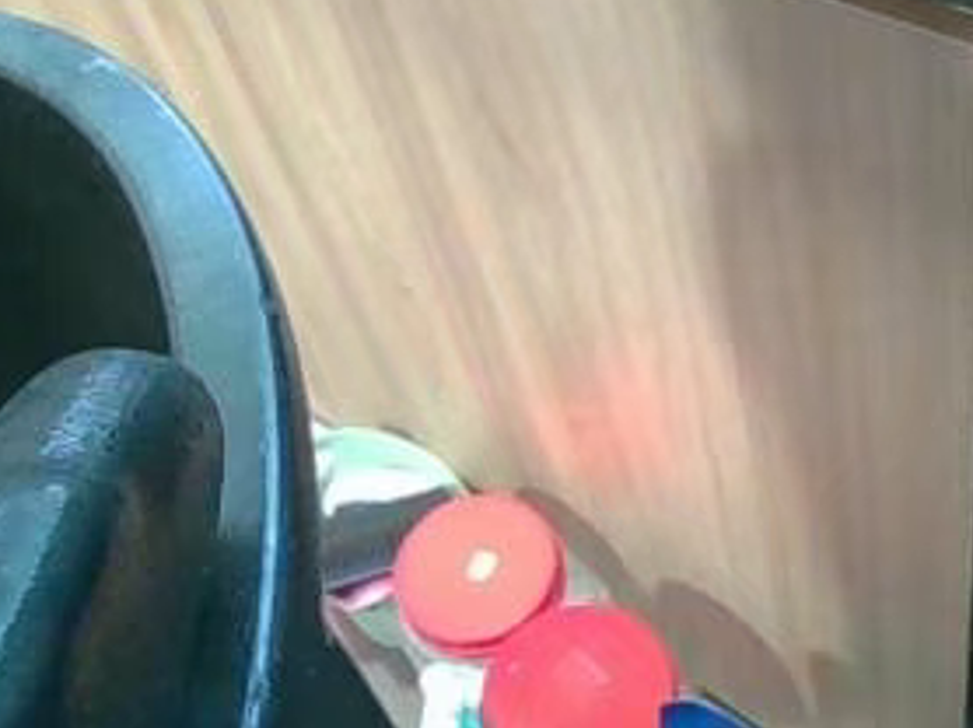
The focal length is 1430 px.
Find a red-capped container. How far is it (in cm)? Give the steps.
Pixel: (477, 568)
Edge pixels: (407, 623), (547, 518)
Size in the image = √((547 − 407)² + (623 − 518)²) = 175 px
Actual size ≈ 10.9 cm
Distance = focal length × actual size / size in the image = 1430 × 10.9 / 175 = 89.1 cm
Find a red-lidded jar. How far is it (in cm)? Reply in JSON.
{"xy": [579, 687], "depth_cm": 80.7}
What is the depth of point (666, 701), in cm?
79.6
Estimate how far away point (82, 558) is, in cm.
7.2
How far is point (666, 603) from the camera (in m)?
0.939
